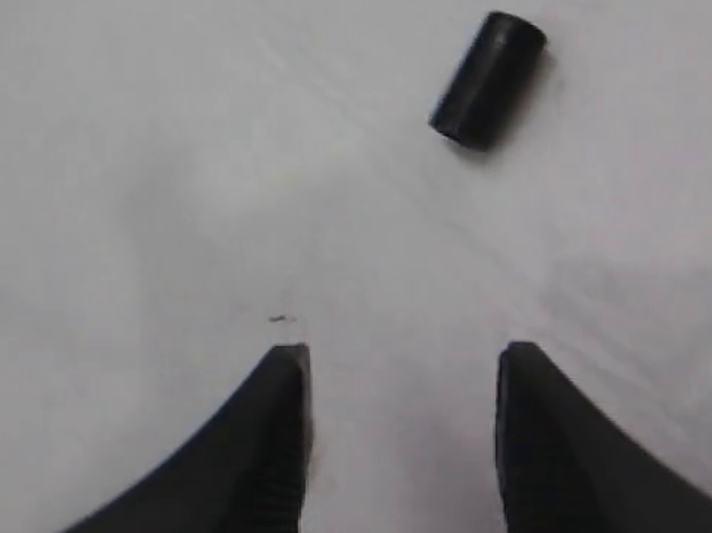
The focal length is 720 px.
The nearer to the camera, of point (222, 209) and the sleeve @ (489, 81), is the sleeve @ (489, 81).
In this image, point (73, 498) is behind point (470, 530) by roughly 45 millimeters.
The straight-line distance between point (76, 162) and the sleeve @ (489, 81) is 144 millimeters.
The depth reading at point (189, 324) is 222 millimeters.
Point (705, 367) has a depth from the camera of 169 millimeters.
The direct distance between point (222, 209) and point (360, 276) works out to 50 millimeters.
